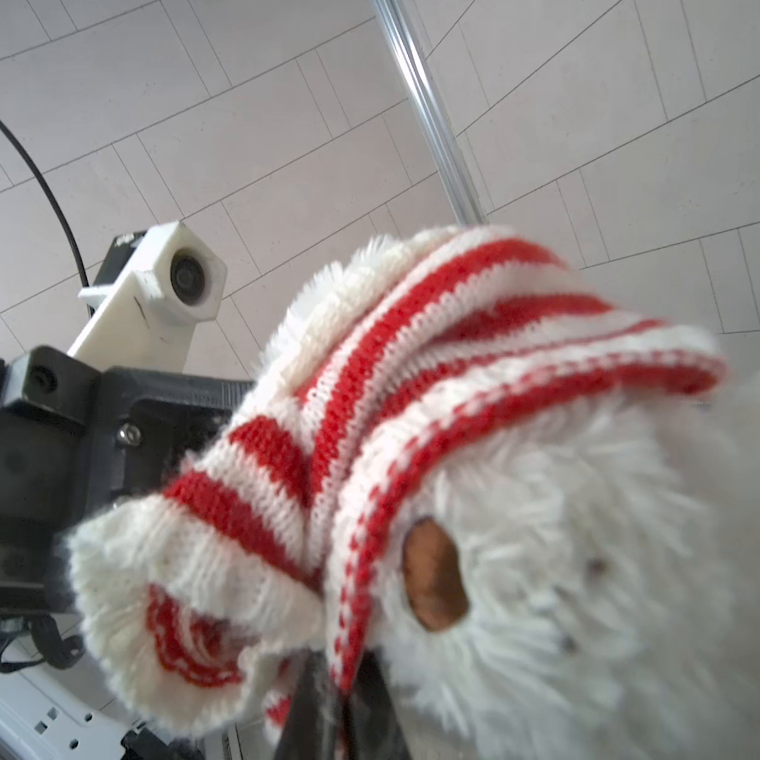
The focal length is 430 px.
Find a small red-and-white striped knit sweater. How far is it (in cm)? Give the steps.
Position in the image: (456, 334)
Edges: (109, 677), (582, 280)
Apparent size = √((582 − 109)² + (677 − 280)²) = 618 px
Physical size ≈ 11.6 cm
Distance from the camera = focal length × physical size / apparent size = 430 × 11.6 / 618 = 8.1 cm
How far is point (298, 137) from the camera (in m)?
0.682
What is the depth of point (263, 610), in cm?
7.3
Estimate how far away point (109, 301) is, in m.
0.164
